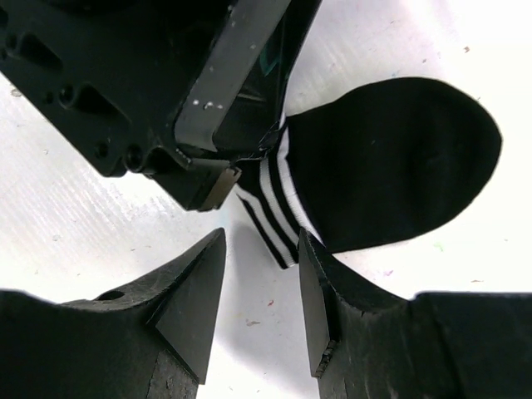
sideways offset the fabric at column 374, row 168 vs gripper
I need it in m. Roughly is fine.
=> It comes to 0.06 metres right.
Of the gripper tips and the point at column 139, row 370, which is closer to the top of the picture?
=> The gripper tips are closer to the top edge than the point at column 139, row 370.
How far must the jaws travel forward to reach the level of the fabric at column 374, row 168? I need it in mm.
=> 37 millimetres more.
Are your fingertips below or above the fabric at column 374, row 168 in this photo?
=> In the photo, the fingertips are below the fabric at column 374, row 168.
